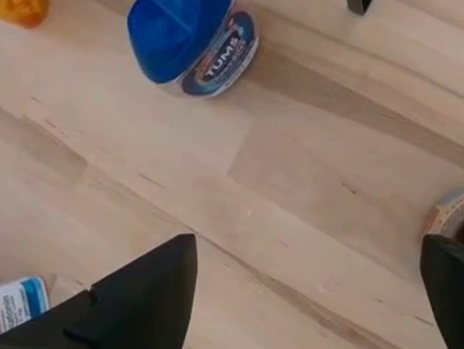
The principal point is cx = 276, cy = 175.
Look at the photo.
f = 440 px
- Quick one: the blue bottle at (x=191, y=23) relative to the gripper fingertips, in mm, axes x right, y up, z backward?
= (-53, 97, -116)
